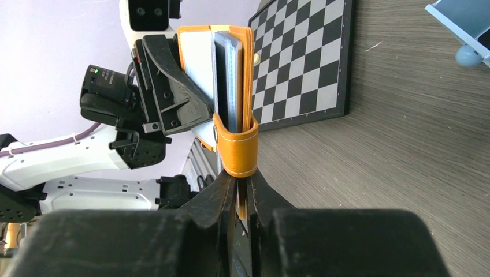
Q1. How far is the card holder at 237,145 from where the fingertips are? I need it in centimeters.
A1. 4.7 cm.

